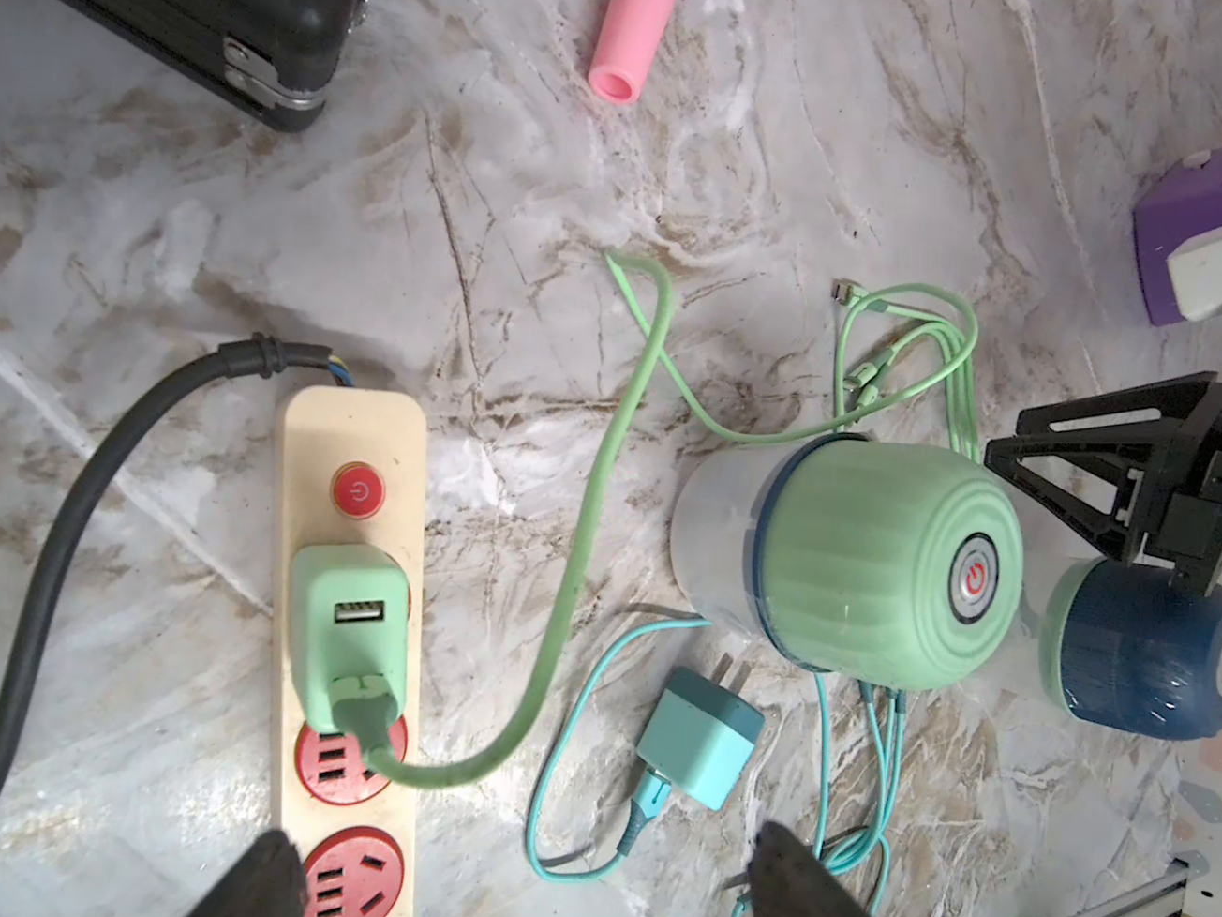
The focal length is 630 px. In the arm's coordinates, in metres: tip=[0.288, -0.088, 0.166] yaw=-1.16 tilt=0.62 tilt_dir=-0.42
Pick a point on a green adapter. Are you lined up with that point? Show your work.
Green adapter: at (352, 593)
Spot straight below the gripper: (394, 698)
Error right in the image: about -0.008 m
Error up in the image: about 0.024 m
Image right, in the arm's axes = (cos(yaw), sin(yaw)) = (cos(-1.16), sin(-1.16)) = (0.399, -0.917)
Image up, in the arm's axes = (-sin(yaw), cos(yaw)) = (0.917, 0.399)
Move = error right * image right + error up * image up = -0.008 * (0.399, -0.917) + 0.024 * (0.917, 0.399) = (0.019, 0.017) m
New position = tip + move = (0.288, -0.088) + (0.019, 0.017) = (0.307, -0.071) m
Length of the move = sqrt(0.019^2 + 0.017^2) = 0.025 m
Lined up (within 0.02 m)? 0.025 >= 0.02, so no
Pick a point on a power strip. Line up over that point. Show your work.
Power strip: at (352, 433)
Spot straight below the gripper: (394, 698)
Error right in the image: about 0.003 m
Error up in the image: about 0.064 m
Image right, in the arm's axes = (cos(yaw), sin(yaw)) = (cos(-1.16), sin(-1.16)) = (0.399, -0.917)
Image up, in the arm's axes = (-sin(yaw), cos(yaw)) = (0.917, 0.399)
Move = error right * image right + error up * image up = 0.003 * (0.399, -0.917) + 0.064 * (0.917, 0.399) = (0.060, 0.023) m
New position = tip + move = (0.288, -0.088) + (0.060, 0.023) = (0.348, -0.065) m
Length of the move = sqrt(0.060^2 + 0.023^2) = 0.064 m
Lined up before moving (within 0.02 m)? 0.064 >= 0.02, so no
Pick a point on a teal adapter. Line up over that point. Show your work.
Teal adapter: at (702, 733)
Spot straight below the gripper: (394, 698)
Error right in the image: about 0.149 m
Error up in the image: about -0.056 m
Image right, in the arm's axes = (cos(yaw), sin(yaw)) = (cos(-1.16), sin(-1.16)) = (0.399, -0.917)
Image up, in the arm's axes = (-sin(yaw), cos(yaw)) = (0.917, 0.399)
Move = error right * image right + error up * image up = 0.149 * (0.399, -0.917) + (-0.056) * (0.917, 0.399) = (0.008, -0.159) m
New position = tip + move = (0.288, -0.088) + (0.008, -0.159) = (0.296, -0.247) m
Length of the move = sqrt(0.008^2 + (-0.159)^2) = 0.159 m
Lined up before moving (within 0.02 m)? 0.159 >= 0.02, so no
